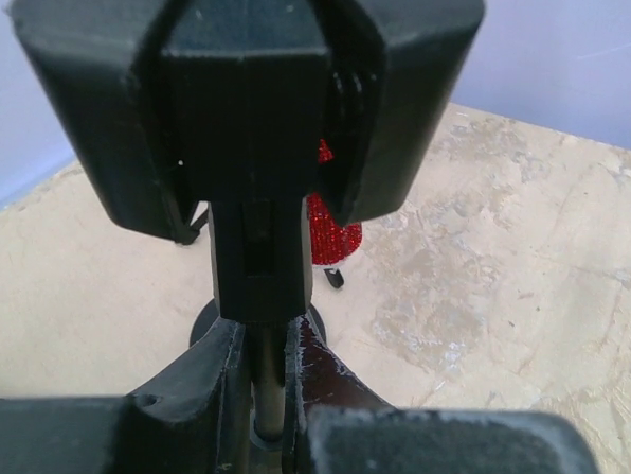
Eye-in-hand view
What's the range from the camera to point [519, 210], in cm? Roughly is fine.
48 centimetres
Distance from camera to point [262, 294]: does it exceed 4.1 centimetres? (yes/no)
yes
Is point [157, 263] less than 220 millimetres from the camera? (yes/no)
no
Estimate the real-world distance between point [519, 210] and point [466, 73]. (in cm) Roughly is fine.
24 centimetres
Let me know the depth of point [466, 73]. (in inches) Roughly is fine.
25 inches
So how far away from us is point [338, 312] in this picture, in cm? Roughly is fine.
39 centimetres
